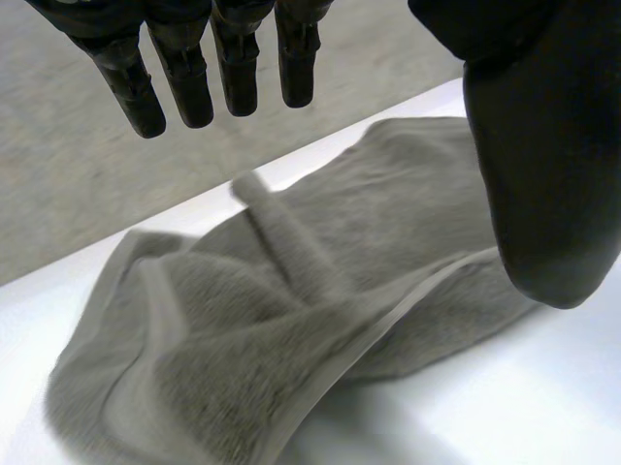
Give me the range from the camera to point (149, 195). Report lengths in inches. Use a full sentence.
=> The camera is separated from point (149, 195) by 26.5 inches.
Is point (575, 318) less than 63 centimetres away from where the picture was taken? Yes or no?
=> yes
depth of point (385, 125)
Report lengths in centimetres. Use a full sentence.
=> From the lens, point (385, 125) is about 55.3 centimetres away.
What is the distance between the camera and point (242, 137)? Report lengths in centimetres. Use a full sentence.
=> The estimated depth of point (242, 137) from the camera is 73.3 centimetres.
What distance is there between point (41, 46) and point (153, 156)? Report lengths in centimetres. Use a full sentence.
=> The Euclidean distance from point (41, 46) to point (153, 156) measures 21.3 centimetres.
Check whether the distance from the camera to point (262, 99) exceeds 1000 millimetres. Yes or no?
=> no
